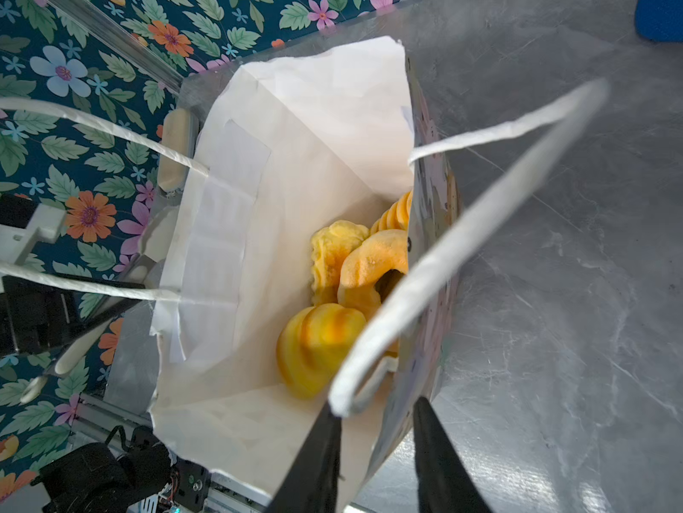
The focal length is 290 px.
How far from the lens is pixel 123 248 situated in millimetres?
753

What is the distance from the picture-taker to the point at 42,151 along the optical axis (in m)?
0.63

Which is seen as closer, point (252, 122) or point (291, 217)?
point (252, 122)

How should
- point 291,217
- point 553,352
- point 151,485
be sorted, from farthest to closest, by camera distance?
point 151,485 > point 553,352 > point 291,217

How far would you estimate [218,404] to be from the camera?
0.620 ft

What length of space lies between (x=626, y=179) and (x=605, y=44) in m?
0.17

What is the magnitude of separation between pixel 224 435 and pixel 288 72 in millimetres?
198

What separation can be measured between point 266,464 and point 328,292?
14.9 cm

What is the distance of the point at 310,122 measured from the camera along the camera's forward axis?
231 mm

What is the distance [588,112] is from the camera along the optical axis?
0.30 meters

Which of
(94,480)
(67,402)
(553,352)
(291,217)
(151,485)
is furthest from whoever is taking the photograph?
(67,402)

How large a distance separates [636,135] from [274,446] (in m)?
0.44

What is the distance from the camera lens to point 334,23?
565 millimetres

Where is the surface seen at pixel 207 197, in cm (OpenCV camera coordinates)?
(-8.5, -3.6, 19.6)

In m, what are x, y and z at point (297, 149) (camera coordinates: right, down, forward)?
(-0.035, -0.085, 0.248)

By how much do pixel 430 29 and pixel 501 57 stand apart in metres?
0.13

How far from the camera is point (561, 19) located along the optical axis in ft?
1.13

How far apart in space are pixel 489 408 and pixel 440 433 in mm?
290

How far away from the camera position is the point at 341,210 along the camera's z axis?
0.32 meters

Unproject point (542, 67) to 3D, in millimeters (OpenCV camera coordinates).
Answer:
(265, -234, 344)

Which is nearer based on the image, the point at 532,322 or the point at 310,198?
the point at 310,198

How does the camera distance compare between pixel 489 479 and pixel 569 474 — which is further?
pixel 489 479

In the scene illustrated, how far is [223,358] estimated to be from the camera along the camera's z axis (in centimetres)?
20.5
